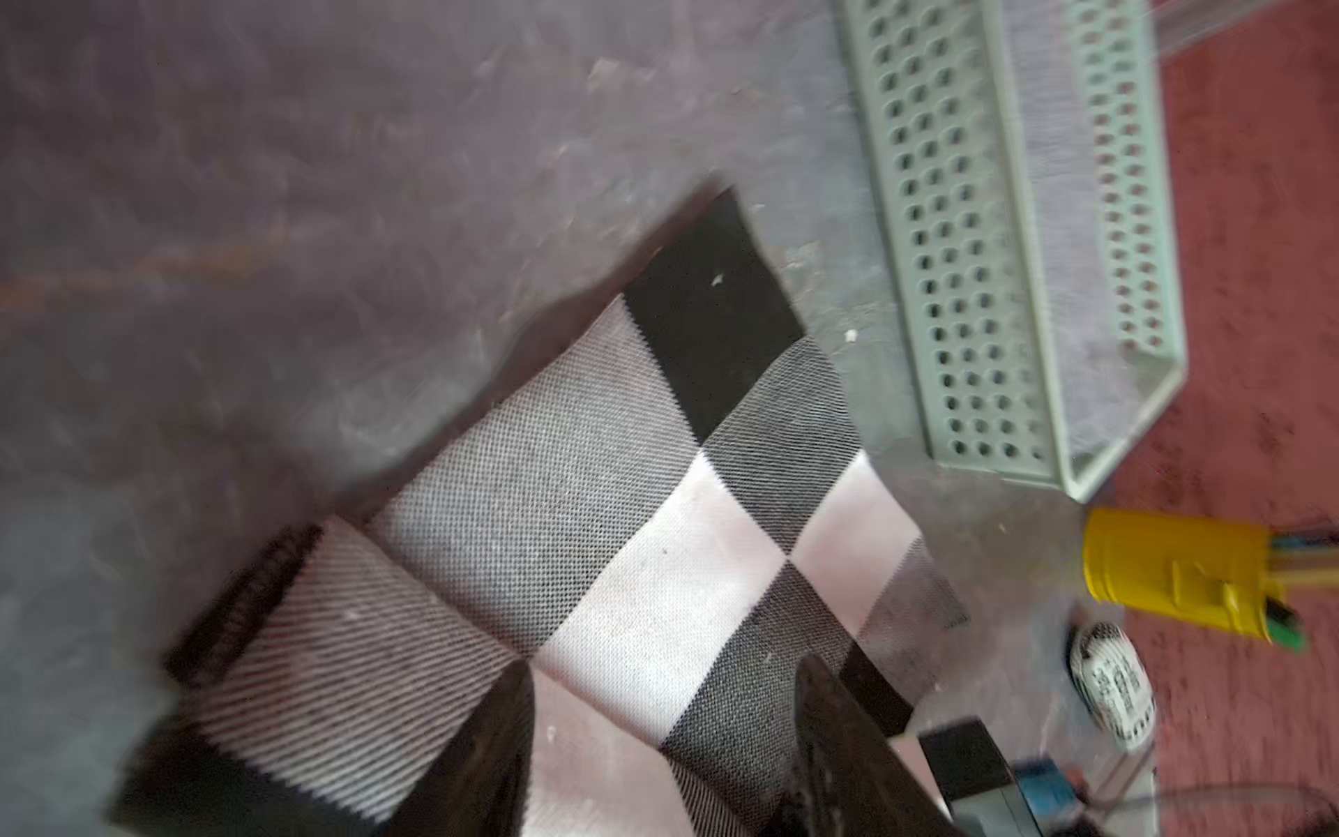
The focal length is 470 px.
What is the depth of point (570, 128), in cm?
20.0
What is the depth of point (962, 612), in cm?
35.2
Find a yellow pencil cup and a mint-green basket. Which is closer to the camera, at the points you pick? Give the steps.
Yellow pencil cup: at (1173, 573), depth: about 42.1 cm
Mint-green basket: at (943, 252), depth: about 28.7 cm
Compare the depths: 28.7 < 42.1
Answer: mint-green basket
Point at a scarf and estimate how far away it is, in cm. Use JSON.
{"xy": [615, 542], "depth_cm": 20.1}
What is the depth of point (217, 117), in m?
0.14
